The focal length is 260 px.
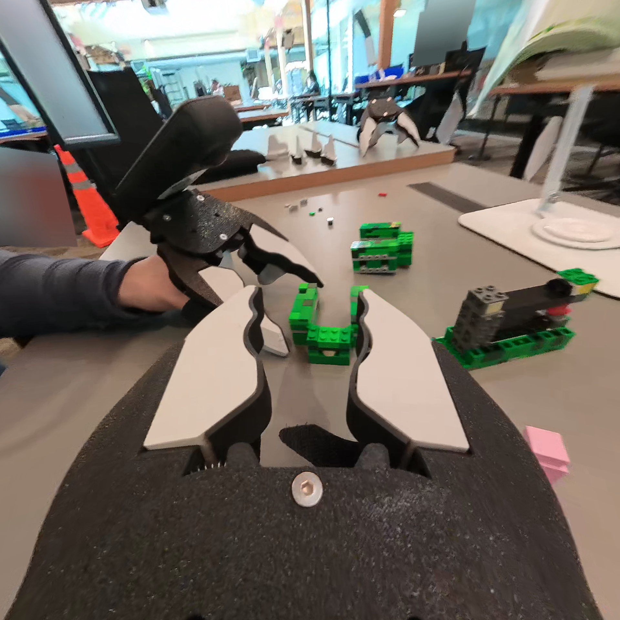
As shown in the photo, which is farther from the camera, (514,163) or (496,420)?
(514,163)

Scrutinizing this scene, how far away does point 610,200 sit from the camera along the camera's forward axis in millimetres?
1676

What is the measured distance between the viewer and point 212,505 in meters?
0.047

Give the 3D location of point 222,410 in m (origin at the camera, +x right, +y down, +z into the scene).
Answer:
(-0.023, 0.026, 0.068)

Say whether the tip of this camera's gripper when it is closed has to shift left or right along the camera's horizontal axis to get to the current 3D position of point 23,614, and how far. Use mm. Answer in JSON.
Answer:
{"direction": "left", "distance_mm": 43}

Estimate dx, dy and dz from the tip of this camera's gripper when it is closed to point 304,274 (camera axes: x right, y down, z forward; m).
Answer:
(-0.005, -0.027, 0.124)

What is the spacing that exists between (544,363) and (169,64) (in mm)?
6901

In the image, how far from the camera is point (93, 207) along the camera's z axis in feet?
6.802

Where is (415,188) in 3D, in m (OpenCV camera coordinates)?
(0.211, -0.244, 0.521)

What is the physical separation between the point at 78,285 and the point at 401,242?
1.075 ft

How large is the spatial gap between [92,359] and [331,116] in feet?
17.205

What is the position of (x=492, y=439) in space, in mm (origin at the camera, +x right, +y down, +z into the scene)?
(44, 31, 62)

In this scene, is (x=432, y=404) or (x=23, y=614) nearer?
(x=23, y=614)

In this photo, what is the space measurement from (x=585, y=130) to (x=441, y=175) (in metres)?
1.791

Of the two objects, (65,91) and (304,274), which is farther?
(65,91)

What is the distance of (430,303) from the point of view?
253 millimetres

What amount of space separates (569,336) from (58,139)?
86.1cm

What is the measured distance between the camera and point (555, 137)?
184.8 cm

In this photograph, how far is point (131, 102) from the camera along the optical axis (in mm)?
1124

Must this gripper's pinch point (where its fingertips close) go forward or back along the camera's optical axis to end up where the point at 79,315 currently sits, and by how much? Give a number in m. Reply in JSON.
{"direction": "forward", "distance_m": 0.121}

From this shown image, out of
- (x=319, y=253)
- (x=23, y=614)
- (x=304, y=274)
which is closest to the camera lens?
(x=23, y=614)

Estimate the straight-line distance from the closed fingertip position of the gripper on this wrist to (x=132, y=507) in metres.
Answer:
0.110

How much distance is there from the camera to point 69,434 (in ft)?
0.606

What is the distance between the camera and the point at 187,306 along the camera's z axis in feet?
0.674

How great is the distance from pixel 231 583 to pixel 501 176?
69.5 cm

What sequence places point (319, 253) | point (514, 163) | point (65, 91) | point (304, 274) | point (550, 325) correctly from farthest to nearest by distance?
1. point (514, 163)
2. point (65, 91)
3. point (319, 253)
4. point (304, 274)
5. point (550, 325)

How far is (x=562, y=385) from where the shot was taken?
0.579ft
